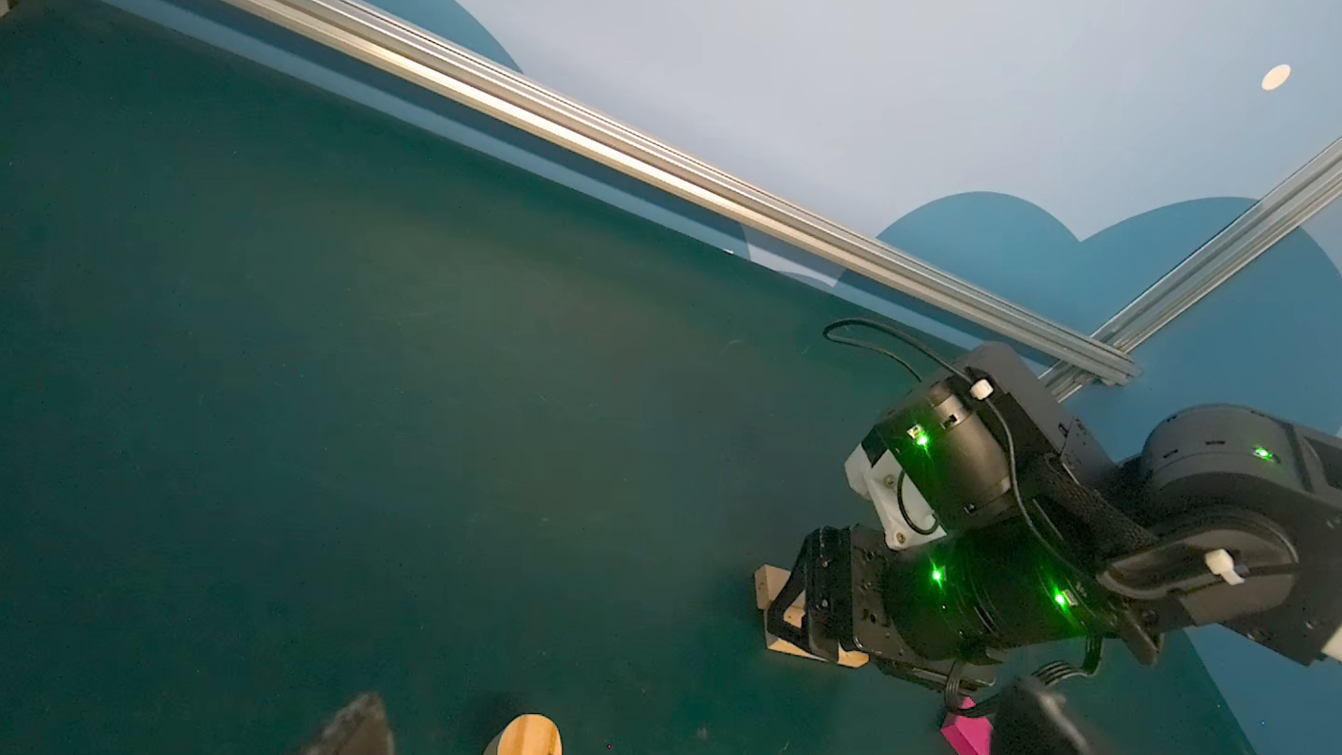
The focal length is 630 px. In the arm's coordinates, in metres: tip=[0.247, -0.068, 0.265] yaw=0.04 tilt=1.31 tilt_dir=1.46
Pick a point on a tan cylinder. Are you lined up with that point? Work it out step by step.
Tan cylinder: pixel (524, 751)
Spot straight below the gripper: below the image
Offset right in the image ≈ 0.041 m
Offset up in the image ≈ 0.056 m
Image right, in the arm's axes = (cos(yaw), sin(yaw)) = (cos(0.04), sin(0.04)) = (0.999, 0.040)
Image up, in the arm's axes = (-sin(yaw), cos(yaw)) = (-0.040, 0.999)
Move = offset right * image right + offset up * image up = 0.041 * (0.999, 0.040) + 0.056 * (-0.040, 0.999) = (0.039, 0.058) m
Goal = tip + move = (0.247, -0.068) + (0.039, 0.058) = (0.286, -0.010) m
Length of the move = sqrt(0.039^2 + 0.058^2) = 0.070 m
Lined up (within 0.02 m)? 0.070 >= 0.02, so no
